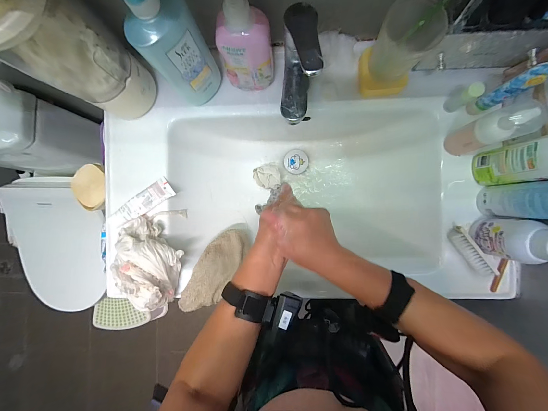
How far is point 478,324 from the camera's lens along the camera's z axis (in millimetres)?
270

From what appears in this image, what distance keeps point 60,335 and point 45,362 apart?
0.162m

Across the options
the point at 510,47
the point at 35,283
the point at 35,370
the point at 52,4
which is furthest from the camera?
the point at 35,370

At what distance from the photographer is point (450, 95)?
17.90 inches

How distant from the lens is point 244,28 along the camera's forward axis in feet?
1.088

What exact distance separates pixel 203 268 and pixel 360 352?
32.1cm

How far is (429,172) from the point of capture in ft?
1.588

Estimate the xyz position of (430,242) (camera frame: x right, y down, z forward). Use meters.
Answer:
(0.310, 0.072, 0.468)

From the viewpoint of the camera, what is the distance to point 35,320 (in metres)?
1.484

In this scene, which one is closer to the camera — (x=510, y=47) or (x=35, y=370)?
(x=510, y=47)

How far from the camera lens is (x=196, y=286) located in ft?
1.544

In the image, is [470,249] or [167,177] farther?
[167,177]

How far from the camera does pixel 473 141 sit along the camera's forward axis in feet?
1.260

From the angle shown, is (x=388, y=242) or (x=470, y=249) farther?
(x=388, y=242)

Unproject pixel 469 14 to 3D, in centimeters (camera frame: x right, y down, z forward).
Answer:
(29.5, -28.9, 35.7)

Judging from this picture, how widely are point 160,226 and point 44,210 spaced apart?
75.7 centimetres

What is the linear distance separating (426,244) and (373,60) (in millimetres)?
365

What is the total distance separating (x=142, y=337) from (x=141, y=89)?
165.6 cm

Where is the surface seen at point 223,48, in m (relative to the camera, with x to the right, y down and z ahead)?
(-0.076, -0.236, 0.356)

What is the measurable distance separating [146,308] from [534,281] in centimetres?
67.5

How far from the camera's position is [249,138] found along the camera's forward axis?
61.5 cm

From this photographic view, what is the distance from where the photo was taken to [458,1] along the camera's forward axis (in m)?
0.366

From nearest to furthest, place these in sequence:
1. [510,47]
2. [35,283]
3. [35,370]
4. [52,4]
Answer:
[52,4]
[510,47]
[35,283]
[35,370]
